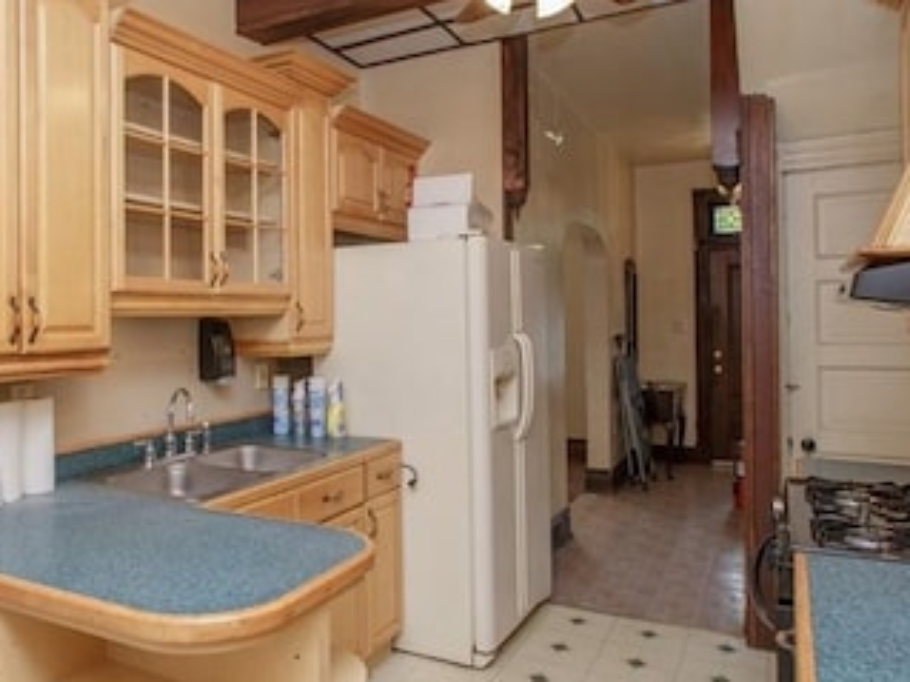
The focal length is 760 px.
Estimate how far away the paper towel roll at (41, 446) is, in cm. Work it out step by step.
Opposite edges: (39, 397), (39, 495)
True size ~ 29.3 cm
Apparent size = 495 - 397 = 98 px
Distance = focal length * true size / apparent size = 760 * 29.3 / 98 = 227.2 cm
